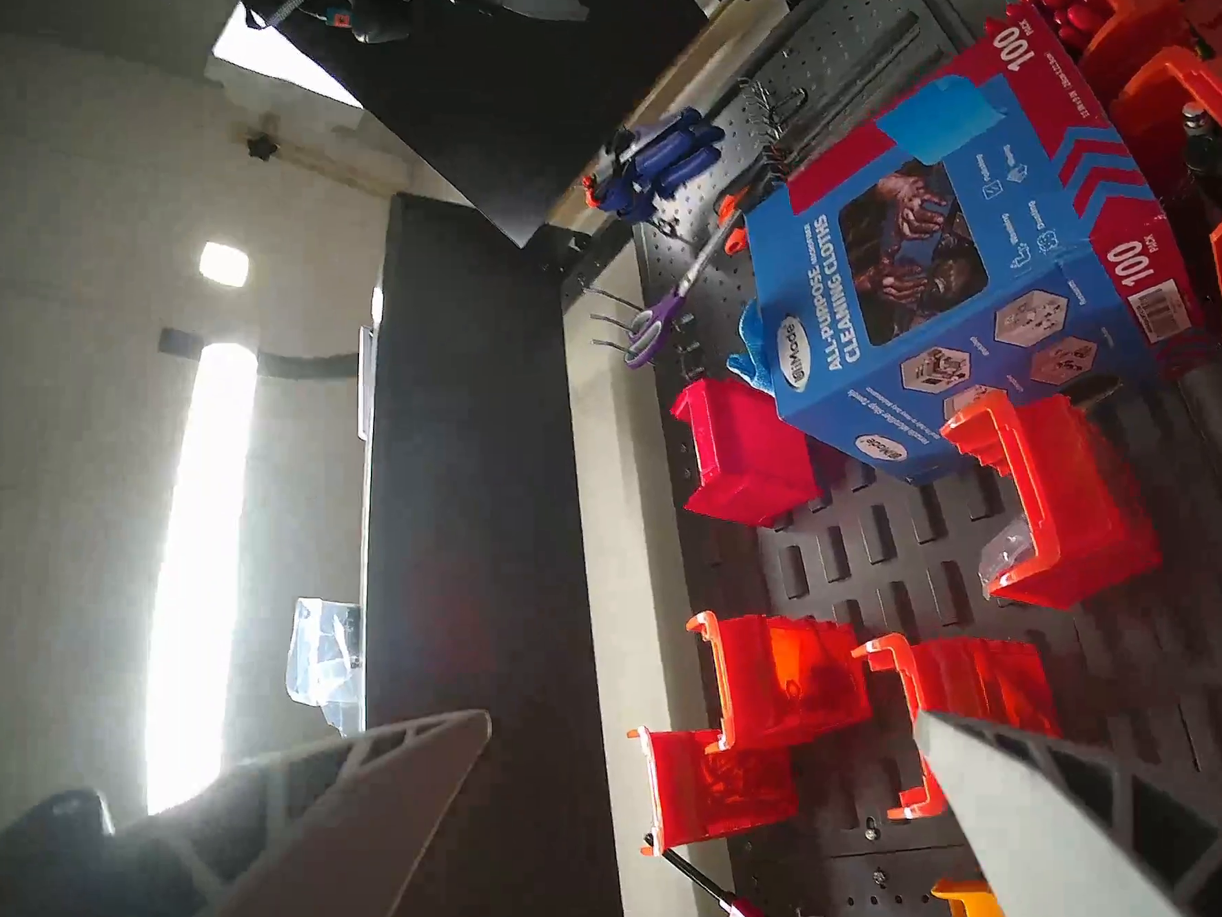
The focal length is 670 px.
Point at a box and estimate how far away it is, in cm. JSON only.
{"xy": [978, 243], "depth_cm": 34.5}
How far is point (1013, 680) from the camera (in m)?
0.417
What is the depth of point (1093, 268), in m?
0.315
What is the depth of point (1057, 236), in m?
0.315
